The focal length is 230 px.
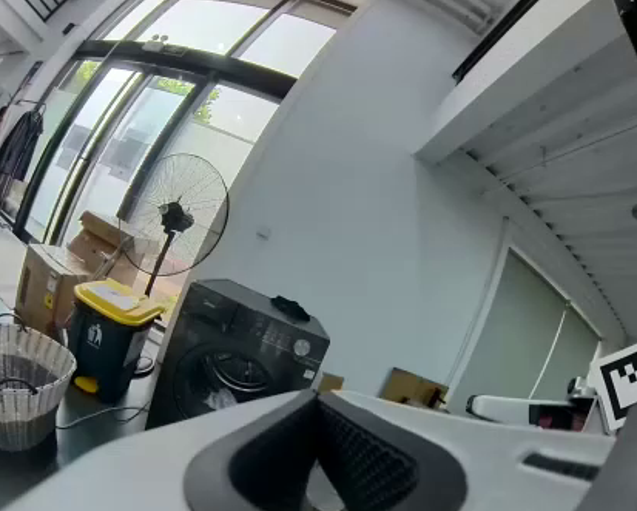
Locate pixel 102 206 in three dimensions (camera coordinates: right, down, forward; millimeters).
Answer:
(-2113, -538, 1796)

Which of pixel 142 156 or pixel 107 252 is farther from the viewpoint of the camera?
pixel 142 156

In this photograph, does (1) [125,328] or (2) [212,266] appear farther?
(2) [212,266]

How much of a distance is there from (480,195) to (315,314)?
5.990 feet

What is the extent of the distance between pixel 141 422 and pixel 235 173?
1.96m

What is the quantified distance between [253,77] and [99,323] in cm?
240.3

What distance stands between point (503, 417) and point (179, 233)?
1692 millimetres

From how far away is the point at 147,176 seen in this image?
1.85 metres

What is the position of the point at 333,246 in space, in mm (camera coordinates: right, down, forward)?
(112, -69, 1695)

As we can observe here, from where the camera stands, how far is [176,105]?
1965 mm

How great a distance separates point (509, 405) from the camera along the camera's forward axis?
6.17 inches

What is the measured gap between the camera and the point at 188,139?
6.488 feet

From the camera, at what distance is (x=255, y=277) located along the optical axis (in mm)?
1608

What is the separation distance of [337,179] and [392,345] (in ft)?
4.41

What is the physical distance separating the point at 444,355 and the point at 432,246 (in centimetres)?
94.6

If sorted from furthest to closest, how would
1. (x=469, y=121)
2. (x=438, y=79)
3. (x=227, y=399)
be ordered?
(x=438, y=79)
(x=469, y=121)
(x=227, y=399)

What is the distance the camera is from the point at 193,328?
2.594 feet

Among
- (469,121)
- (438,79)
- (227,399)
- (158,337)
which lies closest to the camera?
(227,399)

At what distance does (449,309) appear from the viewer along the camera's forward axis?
1784 mm

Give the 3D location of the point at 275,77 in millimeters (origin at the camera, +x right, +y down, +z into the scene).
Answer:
(-409, -1744, 1998)

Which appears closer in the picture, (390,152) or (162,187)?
(162,187)

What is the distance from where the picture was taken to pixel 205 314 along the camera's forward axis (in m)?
0.80

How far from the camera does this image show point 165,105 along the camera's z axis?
195.4cm
